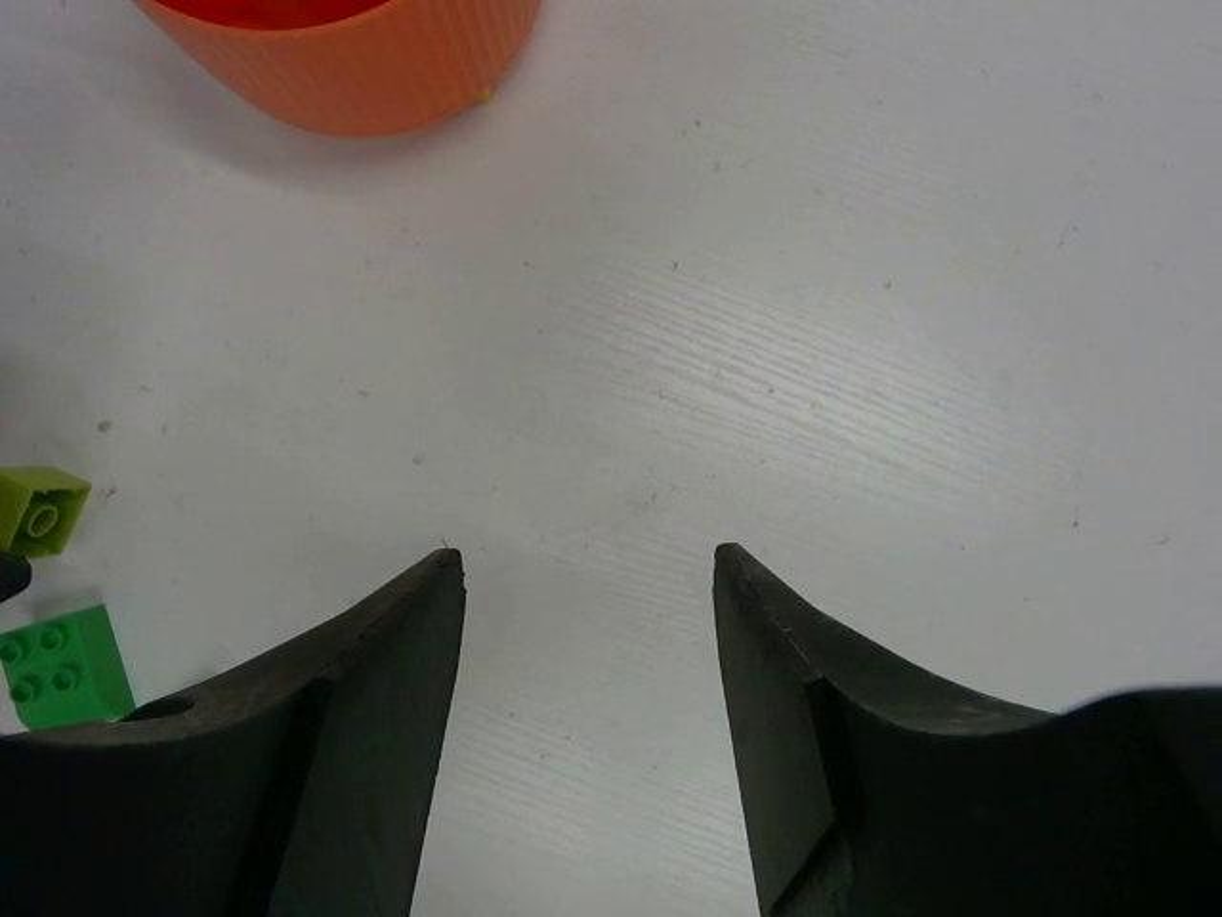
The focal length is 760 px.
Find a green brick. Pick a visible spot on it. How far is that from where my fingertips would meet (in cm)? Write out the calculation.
Where the fingertips would meet: pixel (588, 561), depth: about 14.9 cm
Green brick: pixel (41, 497), depth: about 28.5 cm
Forward = object depth - fingertip depth = 28.5 - 14.9 = 13.6 cm
Right of the fingertips: about -21.4 cm
Down from the fingertips: about -0.6 cm
Distance = sqrt(forward^2 + right^2 + down^2) = sqrt(13.6^2 + (-21.4)^2 + (-0.6)^2) = 25.4 cm
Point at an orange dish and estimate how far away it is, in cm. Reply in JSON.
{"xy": [350, 67], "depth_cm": 23.2}
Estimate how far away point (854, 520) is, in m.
0.307
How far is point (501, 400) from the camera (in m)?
0.306
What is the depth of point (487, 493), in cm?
30.6
